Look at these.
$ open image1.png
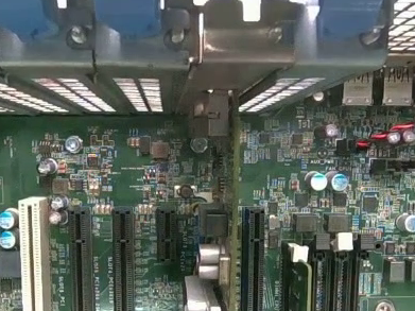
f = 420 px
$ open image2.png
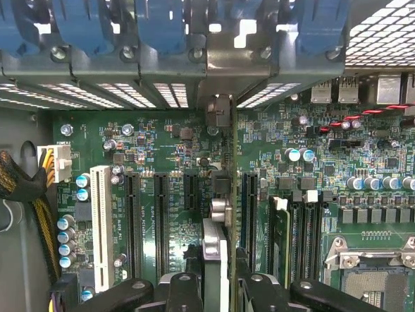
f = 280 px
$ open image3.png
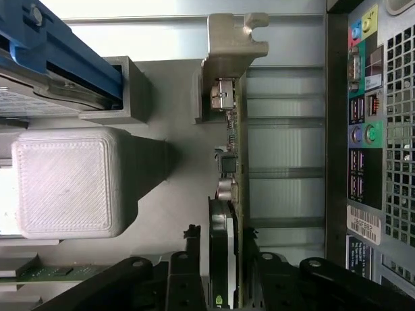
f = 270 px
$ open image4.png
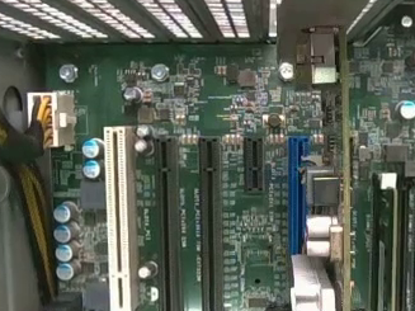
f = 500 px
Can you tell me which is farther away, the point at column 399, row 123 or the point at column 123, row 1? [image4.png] The point at column 399, row 123.
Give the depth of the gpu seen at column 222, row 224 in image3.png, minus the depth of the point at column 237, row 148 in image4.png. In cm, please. -10.3 centimeters.
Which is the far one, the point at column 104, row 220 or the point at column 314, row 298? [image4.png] The point at column 104, row 220.
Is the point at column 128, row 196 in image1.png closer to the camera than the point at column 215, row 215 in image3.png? No.
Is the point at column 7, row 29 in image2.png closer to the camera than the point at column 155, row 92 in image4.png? Yes.
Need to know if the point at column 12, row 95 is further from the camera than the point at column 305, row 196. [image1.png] No.
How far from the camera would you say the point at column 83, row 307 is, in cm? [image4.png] 24.6 centimeters.
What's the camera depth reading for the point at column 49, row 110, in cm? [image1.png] 17.6 centimeters.
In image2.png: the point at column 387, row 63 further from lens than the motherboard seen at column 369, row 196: No.
